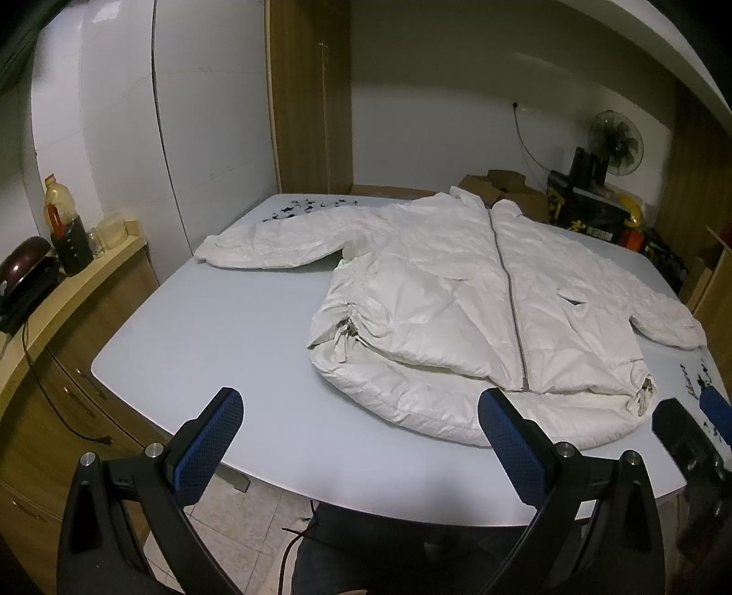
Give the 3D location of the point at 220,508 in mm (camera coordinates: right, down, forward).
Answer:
(-561, 801, 795)

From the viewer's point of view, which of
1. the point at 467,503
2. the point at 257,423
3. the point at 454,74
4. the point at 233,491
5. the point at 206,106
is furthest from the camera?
the point at 454,74

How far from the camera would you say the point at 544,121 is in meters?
1.57

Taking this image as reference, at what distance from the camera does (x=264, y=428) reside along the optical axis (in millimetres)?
325

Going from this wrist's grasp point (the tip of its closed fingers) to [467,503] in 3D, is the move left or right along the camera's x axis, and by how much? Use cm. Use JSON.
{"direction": "right", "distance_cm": 12.0}

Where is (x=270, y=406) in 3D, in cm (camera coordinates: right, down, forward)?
(-12.5, 13.6, 35.2)

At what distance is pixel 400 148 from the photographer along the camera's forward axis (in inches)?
81.26

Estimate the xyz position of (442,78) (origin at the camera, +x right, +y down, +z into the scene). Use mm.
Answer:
(619, -1759, 1594)

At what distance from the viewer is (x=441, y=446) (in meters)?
0.30

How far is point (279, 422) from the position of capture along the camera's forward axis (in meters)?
0.33

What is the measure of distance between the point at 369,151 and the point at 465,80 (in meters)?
1.04

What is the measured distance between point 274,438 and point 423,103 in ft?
7.76

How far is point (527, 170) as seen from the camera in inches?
75.15

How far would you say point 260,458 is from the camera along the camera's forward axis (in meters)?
0.29

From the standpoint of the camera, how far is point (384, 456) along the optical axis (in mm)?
300

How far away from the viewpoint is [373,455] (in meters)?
0.30

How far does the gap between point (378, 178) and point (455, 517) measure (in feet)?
7.99

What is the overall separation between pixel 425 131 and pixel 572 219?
1.32m

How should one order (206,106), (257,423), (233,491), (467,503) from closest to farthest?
(467,503), (257,423), (206,106), (233,491)

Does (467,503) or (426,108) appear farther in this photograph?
(426,108)

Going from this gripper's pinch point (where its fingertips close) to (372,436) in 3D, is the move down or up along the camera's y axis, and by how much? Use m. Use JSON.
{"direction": "down", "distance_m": 0.125}

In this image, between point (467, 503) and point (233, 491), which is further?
point (233, 491)

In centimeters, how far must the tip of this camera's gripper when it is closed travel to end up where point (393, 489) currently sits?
22.2

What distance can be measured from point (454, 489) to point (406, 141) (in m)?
2.36

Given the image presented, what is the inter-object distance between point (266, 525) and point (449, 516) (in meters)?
0.91

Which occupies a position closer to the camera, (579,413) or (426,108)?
(579,413)

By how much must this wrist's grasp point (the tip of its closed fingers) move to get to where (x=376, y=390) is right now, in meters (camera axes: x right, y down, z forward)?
(0.016, 0.062, 0.181)
